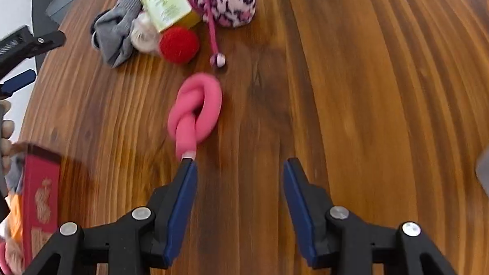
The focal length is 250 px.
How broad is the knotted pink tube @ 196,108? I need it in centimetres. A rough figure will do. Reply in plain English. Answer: About 4 cm, judging by the image.
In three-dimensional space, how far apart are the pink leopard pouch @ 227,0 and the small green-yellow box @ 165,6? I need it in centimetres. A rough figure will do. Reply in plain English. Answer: It's about 7 cm.
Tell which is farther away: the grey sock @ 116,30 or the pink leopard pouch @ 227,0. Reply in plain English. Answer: The grey sock lies farther out.
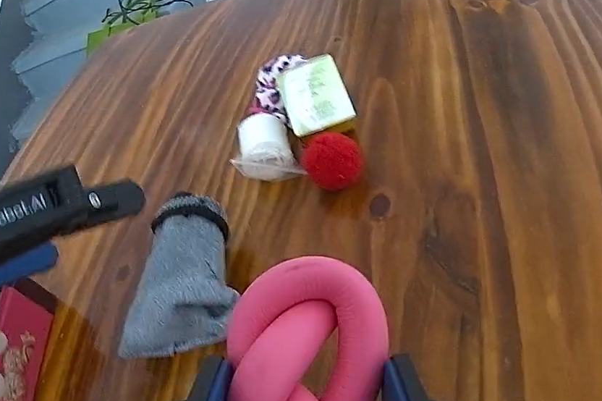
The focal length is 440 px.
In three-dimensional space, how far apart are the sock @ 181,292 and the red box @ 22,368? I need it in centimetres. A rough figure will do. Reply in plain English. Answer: It's about 17 cm.
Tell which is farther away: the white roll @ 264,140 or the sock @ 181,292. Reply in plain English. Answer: The white roll lies farther out.
